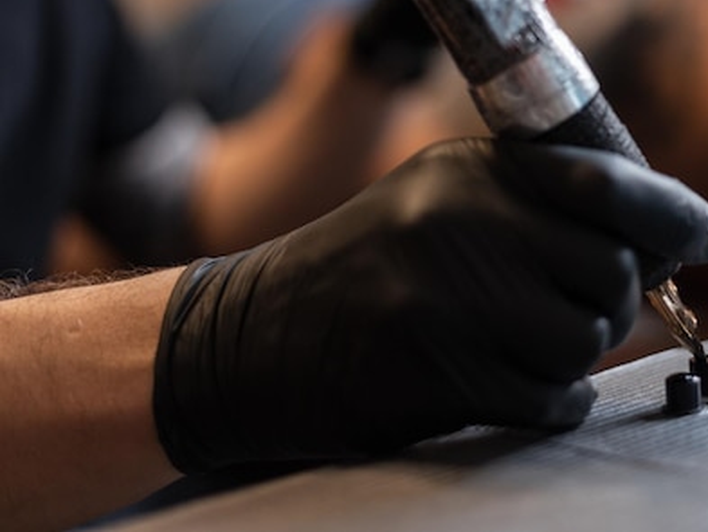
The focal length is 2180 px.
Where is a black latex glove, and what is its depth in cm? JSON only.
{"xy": [418, 307], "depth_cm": 60.3}
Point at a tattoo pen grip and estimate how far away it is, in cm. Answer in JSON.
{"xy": [517, 55], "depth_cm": 60.1}
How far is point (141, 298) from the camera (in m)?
0.694
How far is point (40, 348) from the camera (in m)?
0.714
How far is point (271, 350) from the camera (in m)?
0.630
